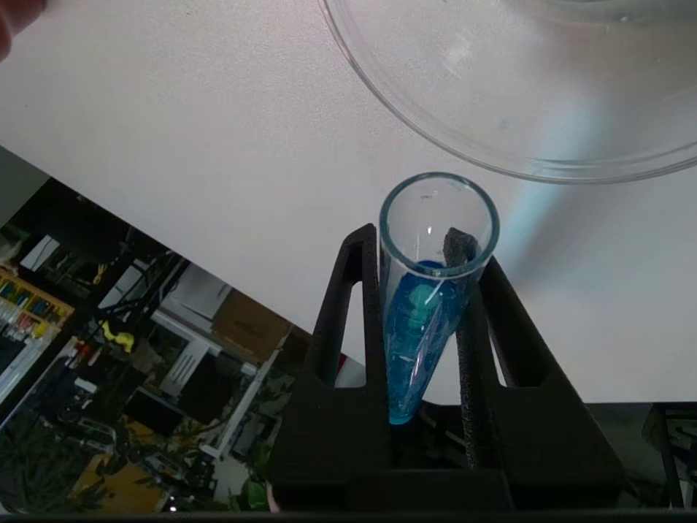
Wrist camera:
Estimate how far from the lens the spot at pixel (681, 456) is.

0.291 metres

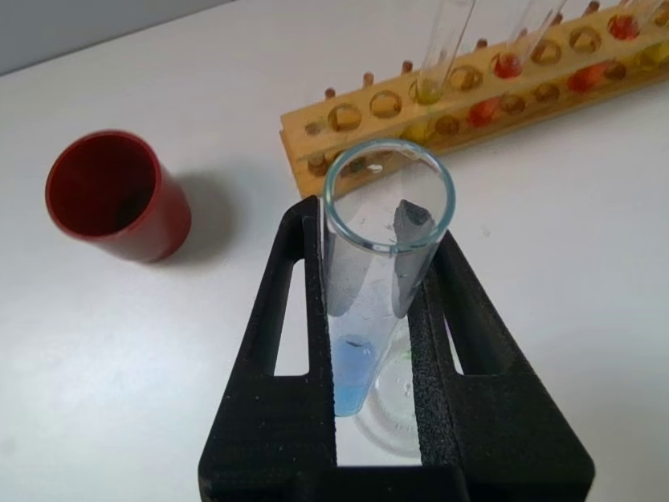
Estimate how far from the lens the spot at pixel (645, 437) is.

0.375 metres

